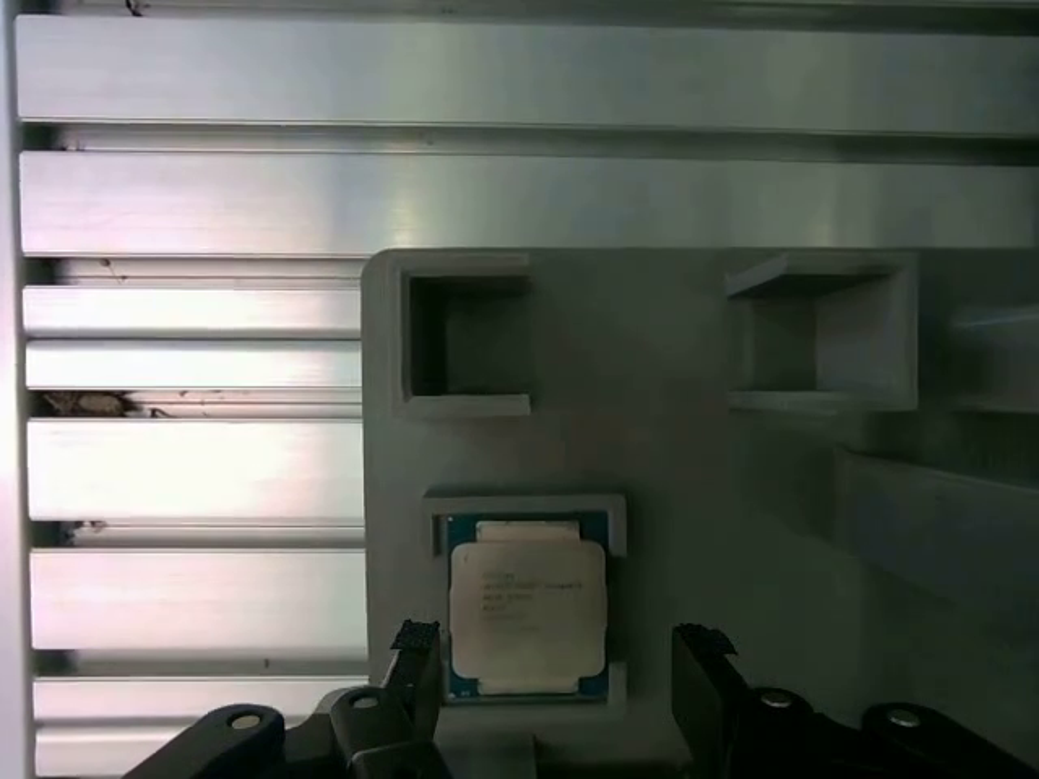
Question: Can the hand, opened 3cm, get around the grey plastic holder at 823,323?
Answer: no

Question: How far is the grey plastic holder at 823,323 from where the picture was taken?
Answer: The grey plastic holder at 823,323 is at a depth of 184mm.

